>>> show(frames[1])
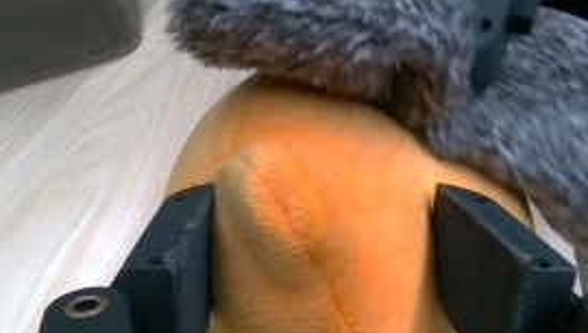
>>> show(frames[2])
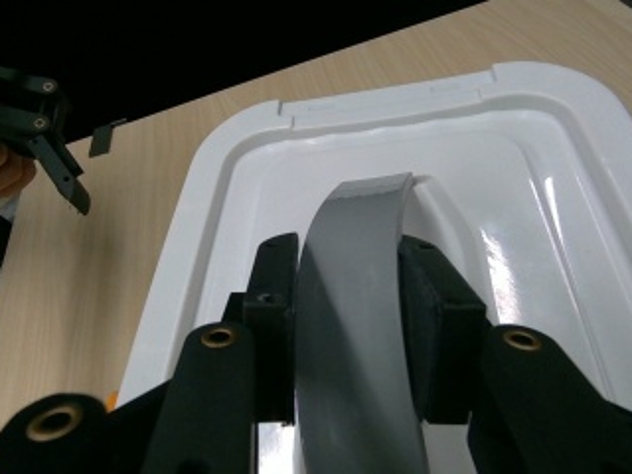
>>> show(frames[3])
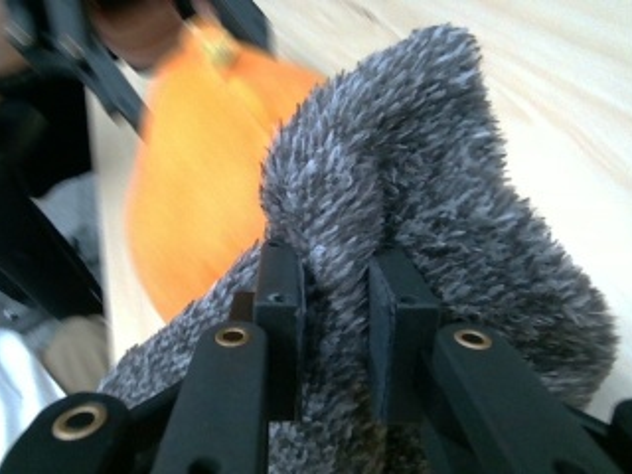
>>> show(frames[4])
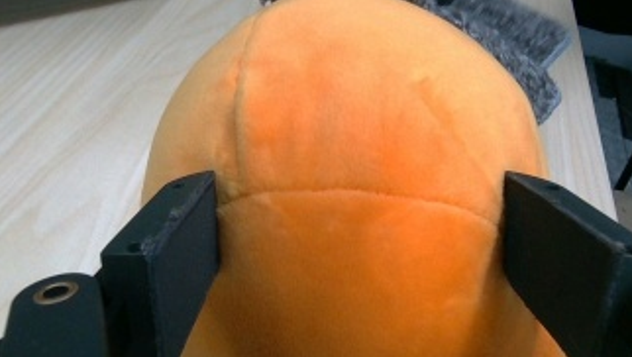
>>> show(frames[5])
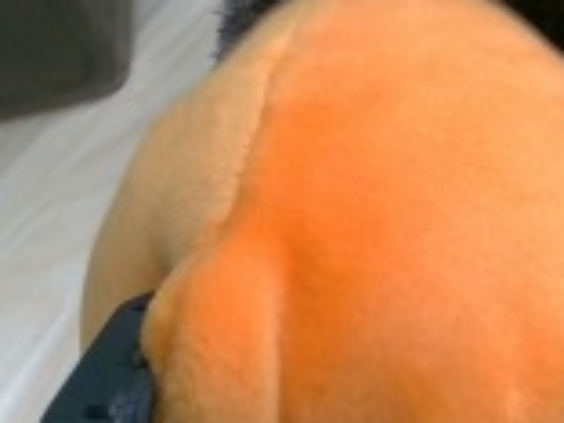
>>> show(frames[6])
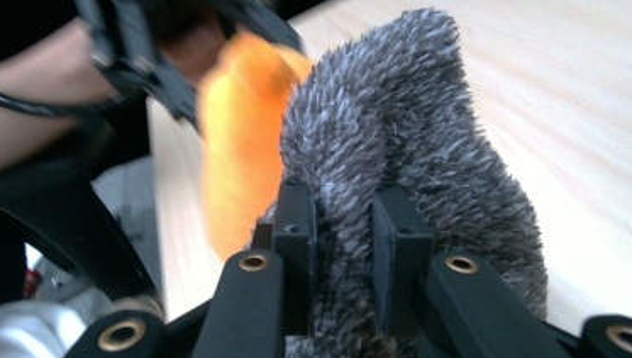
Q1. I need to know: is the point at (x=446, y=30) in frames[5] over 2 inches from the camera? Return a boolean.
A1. True

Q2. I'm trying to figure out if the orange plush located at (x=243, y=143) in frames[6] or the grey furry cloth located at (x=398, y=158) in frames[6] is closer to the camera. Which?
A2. The grey furry cloth.

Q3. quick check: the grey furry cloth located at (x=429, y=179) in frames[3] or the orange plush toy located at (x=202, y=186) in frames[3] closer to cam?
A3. The grey furry cloth.

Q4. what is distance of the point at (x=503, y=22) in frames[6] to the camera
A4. 14.3 inches.

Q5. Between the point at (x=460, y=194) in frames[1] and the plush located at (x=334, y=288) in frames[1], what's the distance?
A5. 1.2 inches.

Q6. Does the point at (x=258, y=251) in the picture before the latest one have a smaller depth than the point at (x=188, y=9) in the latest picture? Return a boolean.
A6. True

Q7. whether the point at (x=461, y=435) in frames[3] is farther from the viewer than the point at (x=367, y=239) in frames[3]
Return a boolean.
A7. False

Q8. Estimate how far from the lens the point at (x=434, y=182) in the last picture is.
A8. 3.8 inches.

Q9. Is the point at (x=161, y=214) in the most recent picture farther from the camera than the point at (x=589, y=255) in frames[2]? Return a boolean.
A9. True

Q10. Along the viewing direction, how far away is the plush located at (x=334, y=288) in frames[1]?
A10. 3.4 inches.

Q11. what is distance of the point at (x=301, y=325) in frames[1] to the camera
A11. 3.3 inches.

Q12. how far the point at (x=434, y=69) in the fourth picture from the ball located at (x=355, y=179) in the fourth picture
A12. 1.2 inches.

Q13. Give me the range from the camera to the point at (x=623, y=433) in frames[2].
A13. 2.0 inches.

